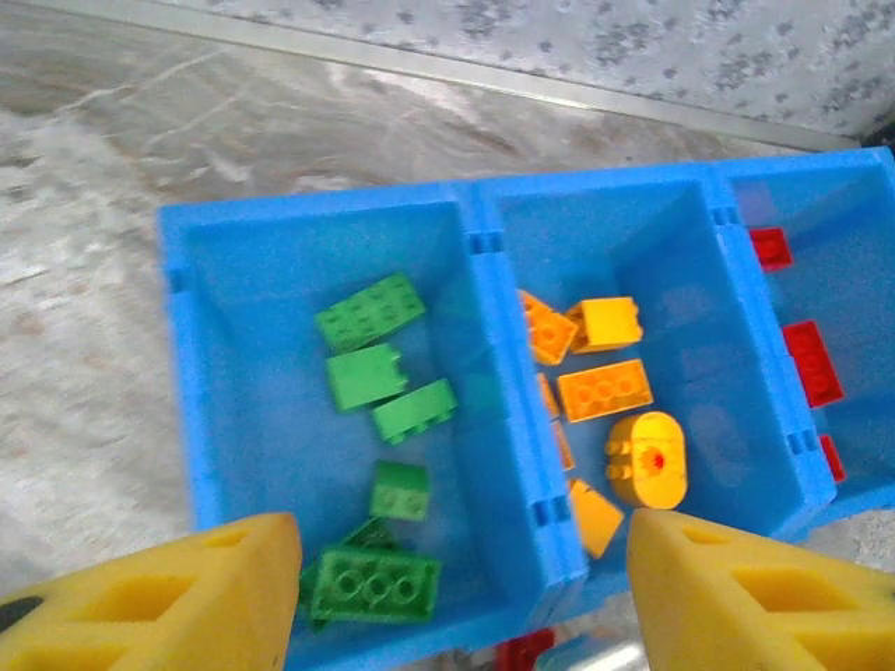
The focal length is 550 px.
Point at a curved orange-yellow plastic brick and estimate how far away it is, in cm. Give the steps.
Pixel: (645, 446)
Opposite edges: (610, 459), (684, 459)
Span in the image = 684 − 610 = 74 px
Actual span ≈ 4.7 cm
Distance = focal length × actual span / span in the image = 550 × 4.7 / 74 = 34.9 cm
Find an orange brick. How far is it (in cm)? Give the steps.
Pixel: (617, 387)
Opposite edges: (599, 368), (610, 413)
Span in the image = √((610 − 599)² + (413 − 368)²) = 46 px
Actual span ≈ 3.1 cm
Distance = focal length × actual span / span in the image = 550 × 3.1 / 46 = 37.1 cm
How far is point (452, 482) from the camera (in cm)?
35.5
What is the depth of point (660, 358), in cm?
38.3
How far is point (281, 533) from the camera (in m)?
0.085
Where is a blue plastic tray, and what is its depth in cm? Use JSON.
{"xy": [831, 201], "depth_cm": 40.2}
